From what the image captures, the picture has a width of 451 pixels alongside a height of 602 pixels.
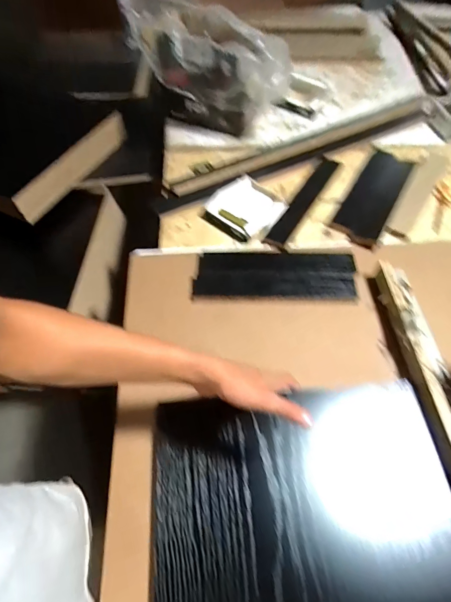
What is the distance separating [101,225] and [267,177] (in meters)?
0.48

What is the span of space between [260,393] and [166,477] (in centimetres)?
19.5

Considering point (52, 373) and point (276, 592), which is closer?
point (52, 373)

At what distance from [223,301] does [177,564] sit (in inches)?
15.23

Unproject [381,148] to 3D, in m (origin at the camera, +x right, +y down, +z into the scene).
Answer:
(0.380, -0.372, 0.891)

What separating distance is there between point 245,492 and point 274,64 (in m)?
0.84

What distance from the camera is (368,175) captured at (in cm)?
88.7

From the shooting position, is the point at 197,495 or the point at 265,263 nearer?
the point at 197,495

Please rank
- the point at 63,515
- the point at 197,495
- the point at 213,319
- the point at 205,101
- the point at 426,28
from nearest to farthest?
1. the point at 63,515
2. the point at 197,495
3. the point at 213,319
4. the point at 205,101
5. the point at 426,28

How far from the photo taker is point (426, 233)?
769 millimetres

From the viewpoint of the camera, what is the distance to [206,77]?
0.80 metres

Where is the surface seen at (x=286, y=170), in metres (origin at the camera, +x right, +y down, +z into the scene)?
(0.144, -0.308, 0.863)

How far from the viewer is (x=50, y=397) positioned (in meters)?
1.32

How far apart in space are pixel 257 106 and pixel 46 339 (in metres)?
0.80

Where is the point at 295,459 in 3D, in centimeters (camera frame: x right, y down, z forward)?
(9.7, 21.9, 50.3)

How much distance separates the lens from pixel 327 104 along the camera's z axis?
980 mm

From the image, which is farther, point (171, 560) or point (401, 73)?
point (401, 73)

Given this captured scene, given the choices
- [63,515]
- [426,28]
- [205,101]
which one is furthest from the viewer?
[426,28]

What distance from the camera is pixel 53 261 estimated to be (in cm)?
99.4

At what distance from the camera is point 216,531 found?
0.46 m

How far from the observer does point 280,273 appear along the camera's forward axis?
66.6 cm

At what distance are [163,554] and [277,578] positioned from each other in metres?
0.14

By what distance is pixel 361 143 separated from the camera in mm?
887
